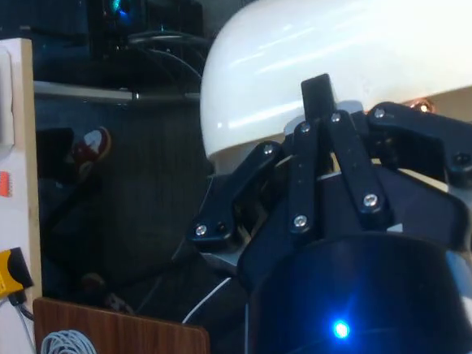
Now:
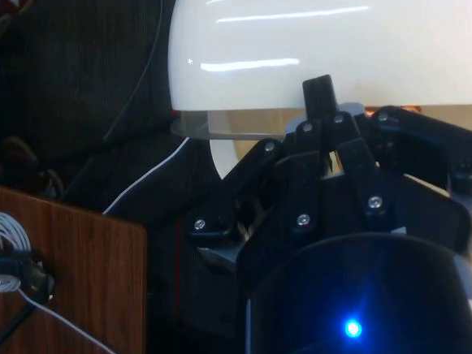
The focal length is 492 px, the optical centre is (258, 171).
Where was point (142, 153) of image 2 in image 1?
[210, 276]
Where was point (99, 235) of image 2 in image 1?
[163, 343]
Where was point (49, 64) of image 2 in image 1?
[124, 201]
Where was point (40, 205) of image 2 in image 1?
[108, 317]
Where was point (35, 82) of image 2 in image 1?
[112, 219]
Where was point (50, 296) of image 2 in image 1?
out of view
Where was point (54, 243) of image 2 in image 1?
out of view
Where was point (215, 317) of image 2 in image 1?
out of view
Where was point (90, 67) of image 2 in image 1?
[160, 199]
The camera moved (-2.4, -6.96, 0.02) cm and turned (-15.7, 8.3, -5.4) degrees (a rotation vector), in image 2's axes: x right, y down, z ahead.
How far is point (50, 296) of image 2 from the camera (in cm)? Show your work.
In image 1: out of view, so can't triangulate
Depth by eye ≈ 86.6 cm
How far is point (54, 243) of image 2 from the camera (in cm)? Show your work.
In image 1: out of view, so can't triangulate
Depth by eye ≈ 82.9 cm
